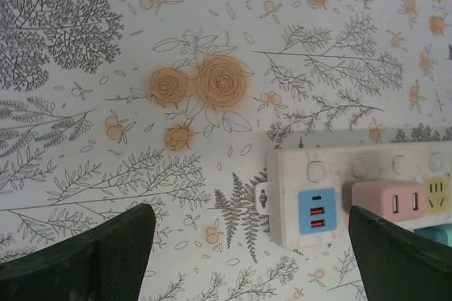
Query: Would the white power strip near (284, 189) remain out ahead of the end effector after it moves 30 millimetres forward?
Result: yes
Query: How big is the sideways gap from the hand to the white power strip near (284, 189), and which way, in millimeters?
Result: 26 right
